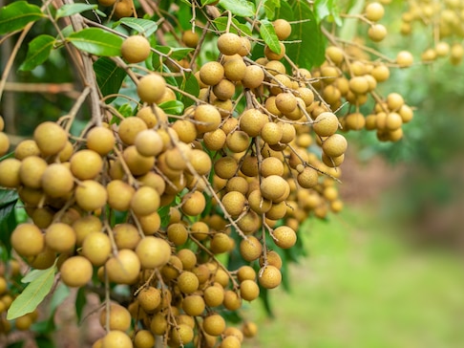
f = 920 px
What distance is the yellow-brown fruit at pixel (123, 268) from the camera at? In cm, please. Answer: Approximately 60.3 cm.
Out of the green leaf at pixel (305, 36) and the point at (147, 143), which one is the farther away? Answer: The green leaf at pixel (305, 36).
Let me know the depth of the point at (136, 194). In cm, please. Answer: Approximately 61.0 cm.
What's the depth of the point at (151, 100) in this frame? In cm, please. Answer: Approximately 63.1 cm.
